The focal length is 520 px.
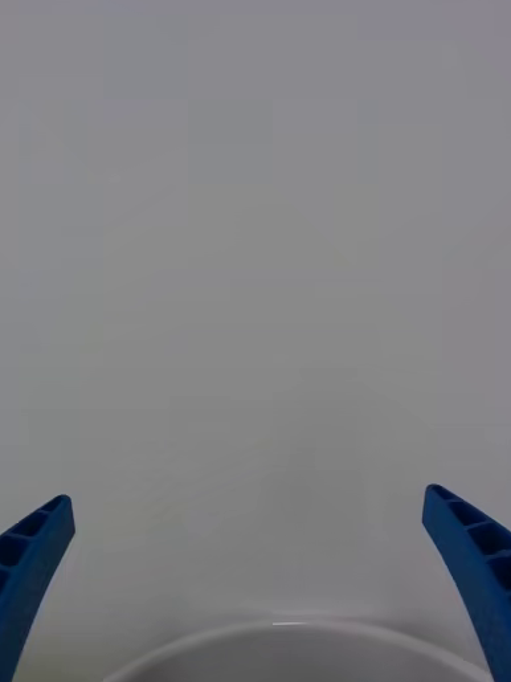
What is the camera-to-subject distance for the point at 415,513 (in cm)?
23.2

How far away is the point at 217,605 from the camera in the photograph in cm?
23.5

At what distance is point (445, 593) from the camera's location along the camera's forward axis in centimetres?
23.1

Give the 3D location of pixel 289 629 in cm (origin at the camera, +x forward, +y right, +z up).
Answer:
(22.4, 1.5, -12.7)

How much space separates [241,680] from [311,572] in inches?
2.15

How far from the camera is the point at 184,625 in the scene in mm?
238

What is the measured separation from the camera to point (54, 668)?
0.799 ft

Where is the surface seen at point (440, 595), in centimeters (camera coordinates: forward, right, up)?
(23.1, 8.3, -11.5)

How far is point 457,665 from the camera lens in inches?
7.90

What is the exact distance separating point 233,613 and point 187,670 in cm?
3.1

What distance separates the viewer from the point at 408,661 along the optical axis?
209mm

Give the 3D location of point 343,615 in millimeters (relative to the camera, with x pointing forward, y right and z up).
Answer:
(230, 40, -124)

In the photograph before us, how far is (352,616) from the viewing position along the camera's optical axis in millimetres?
230

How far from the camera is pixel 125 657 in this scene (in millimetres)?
241
